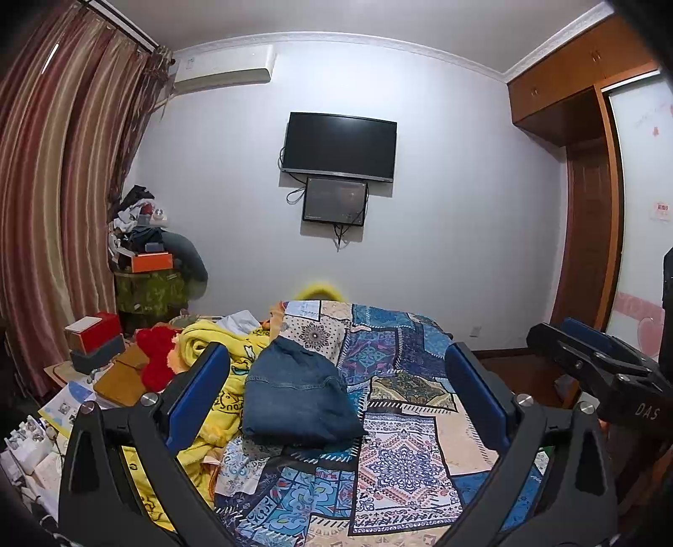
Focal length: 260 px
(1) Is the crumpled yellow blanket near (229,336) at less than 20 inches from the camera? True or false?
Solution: false
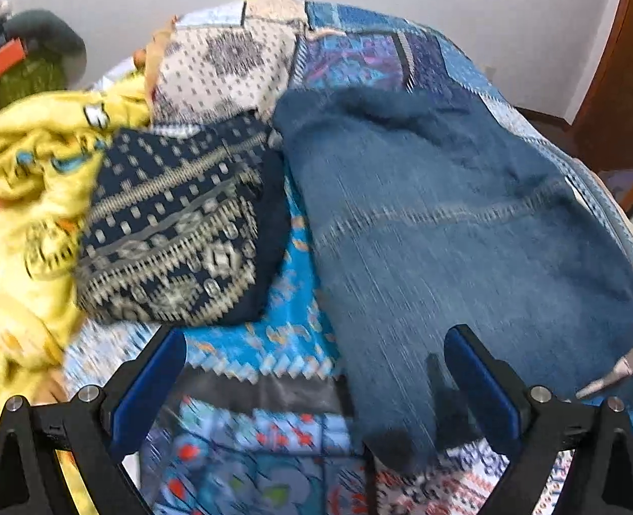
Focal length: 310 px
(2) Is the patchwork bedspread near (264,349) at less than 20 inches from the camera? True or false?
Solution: true
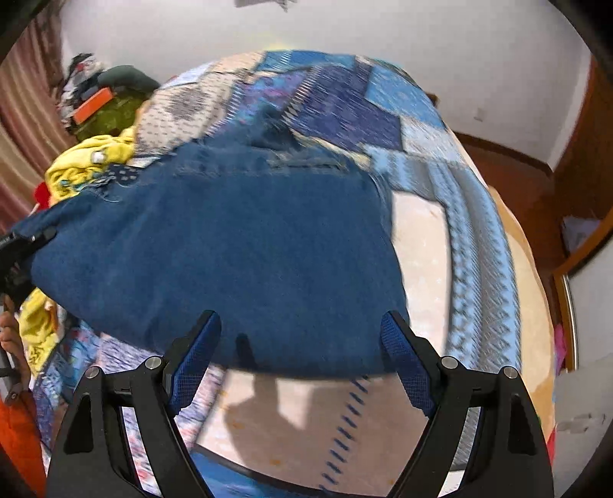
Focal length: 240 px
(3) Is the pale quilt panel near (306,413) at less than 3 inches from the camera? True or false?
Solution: false
